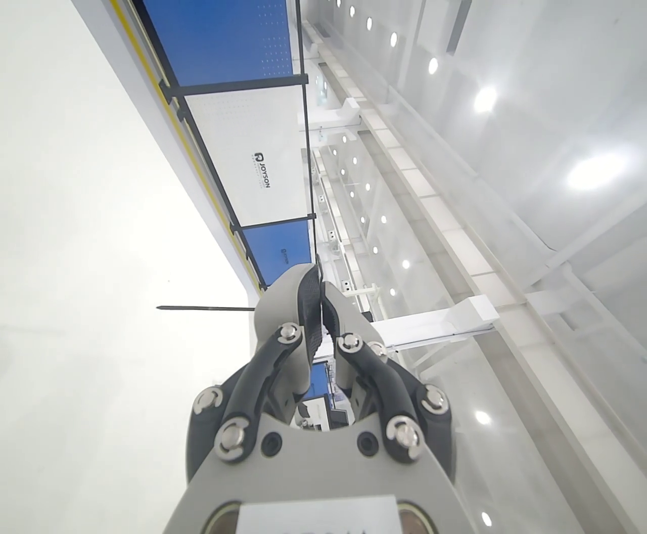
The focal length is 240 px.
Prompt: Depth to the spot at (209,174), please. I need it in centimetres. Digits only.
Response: 217.3

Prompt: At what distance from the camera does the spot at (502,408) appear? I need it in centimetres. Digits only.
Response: 307.5

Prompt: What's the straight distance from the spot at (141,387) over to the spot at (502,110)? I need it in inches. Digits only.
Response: 178.5

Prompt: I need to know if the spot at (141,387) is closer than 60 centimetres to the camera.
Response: yep

